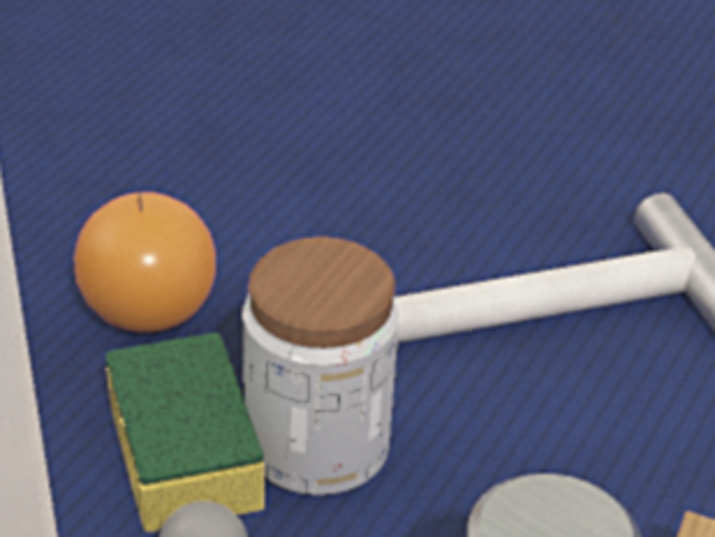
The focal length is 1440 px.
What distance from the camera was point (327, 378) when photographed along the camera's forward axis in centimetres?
67.1

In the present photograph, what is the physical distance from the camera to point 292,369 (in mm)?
669

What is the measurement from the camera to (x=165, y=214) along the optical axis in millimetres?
788

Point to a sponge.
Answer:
(183, 429)

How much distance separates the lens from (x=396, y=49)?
1.07 metres

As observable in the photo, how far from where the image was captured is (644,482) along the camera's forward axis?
2.441ft

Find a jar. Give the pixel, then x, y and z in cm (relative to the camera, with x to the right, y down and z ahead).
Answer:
(320, 362), at (-1.7, 4.3, 66.5)

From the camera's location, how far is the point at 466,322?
815 millimetres

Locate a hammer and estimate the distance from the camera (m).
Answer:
(600, 285), 0.833 m
